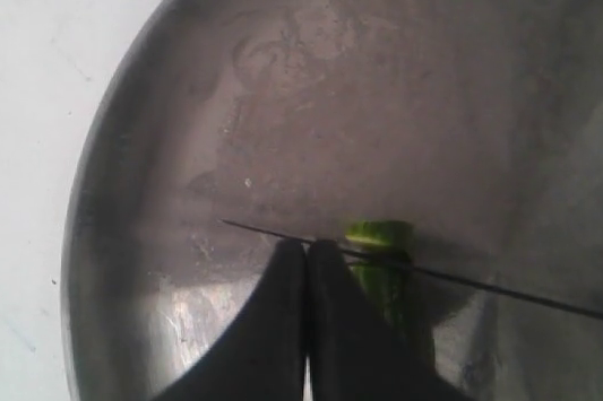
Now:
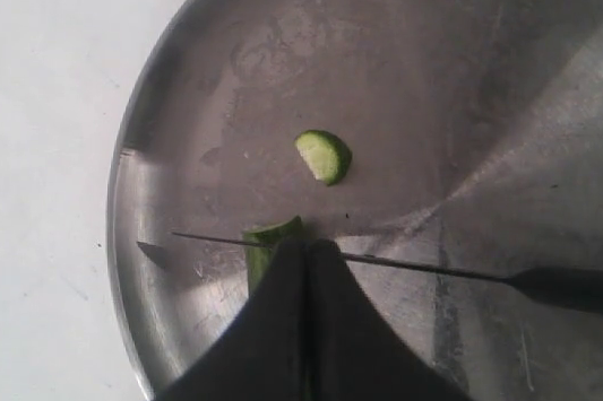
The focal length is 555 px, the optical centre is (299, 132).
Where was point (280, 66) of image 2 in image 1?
[295, 70]
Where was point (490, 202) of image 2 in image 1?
[565, 261]
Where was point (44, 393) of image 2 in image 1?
out of view
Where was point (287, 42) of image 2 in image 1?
[306, 40]
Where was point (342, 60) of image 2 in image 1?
[375, 67]
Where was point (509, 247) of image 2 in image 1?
[590, 323]
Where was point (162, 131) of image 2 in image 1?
[140, 147]
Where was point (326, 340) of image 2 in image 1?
on the gripper
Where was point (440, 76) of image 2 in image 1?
[502, 93]
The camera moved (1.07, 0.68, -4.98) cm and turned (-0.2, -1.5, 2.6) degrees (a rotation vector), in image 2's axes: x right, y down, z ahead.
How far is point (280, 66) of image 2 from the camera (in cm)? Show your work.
Same point in image 1: (295, 70)
Lens distortion: small
With the camera's turn undone = (295, 70) rotated by (0.2, 1.5, -2.6) degrees = (307, 68)
Shift in x = 307 - 280 = 27 px
Pixels from centre = 307 - 299 = 8 px
Depth = (focal length × move right - pixels from centre × move ahead) / shift = (555 × 1.07 - 8 × (-4.98)) / 27 = (593.85 - (-39.84)) / 27 = 633.69 / 27 = 23.5 cm
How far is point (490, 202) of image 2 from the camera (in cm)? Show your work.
Same point in image 1: (565, 261)
Lens distortion: small
With the camera's turn undone = (565, 261) rotated by (0.2, 1.5, -2.6) degrees = (589, 248)
Shift in x = 589 - 490 = 99 px
Pixels from centre = 589 - 299 = 290 px
Depth = (focal length × move right - pixels from centre × move ahead) / shift = (555 × 1.07 - 290 × (-4.98)) / 99 = (593.85 - (-1444.2)) / 99 = 2038.05 / 99 = 20.6 cm
